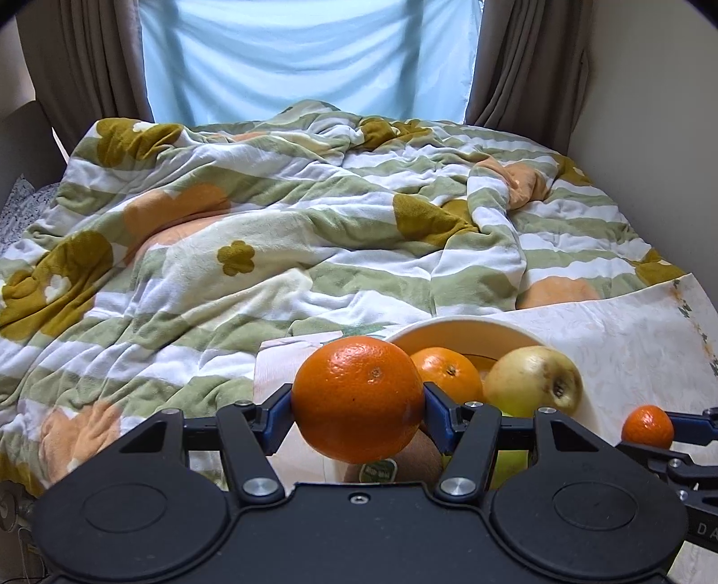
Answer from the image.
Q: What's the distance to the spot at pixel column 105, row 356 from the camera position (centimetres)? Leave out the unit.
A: 43
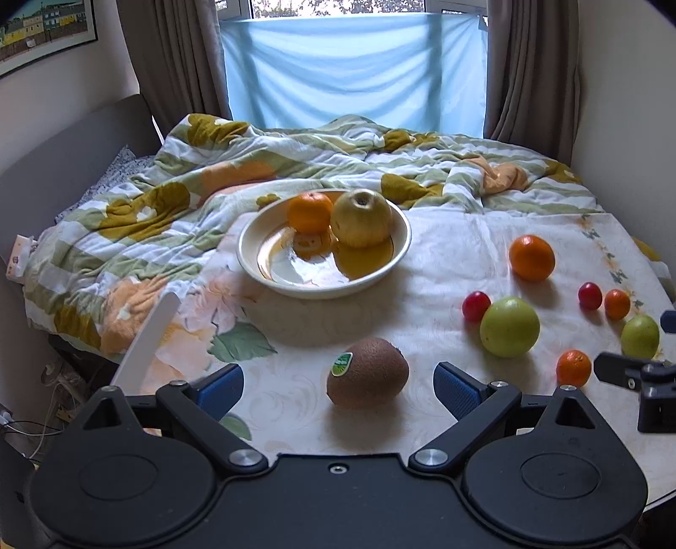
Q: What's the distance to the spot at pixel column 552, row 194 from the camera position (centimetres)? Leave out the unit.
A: 78
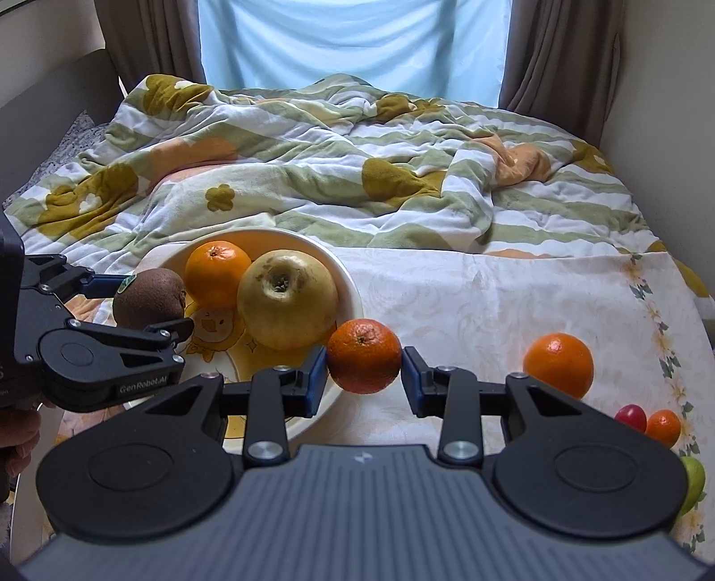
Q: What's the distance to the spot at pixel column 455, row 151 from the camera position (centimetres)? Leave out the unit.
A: 76
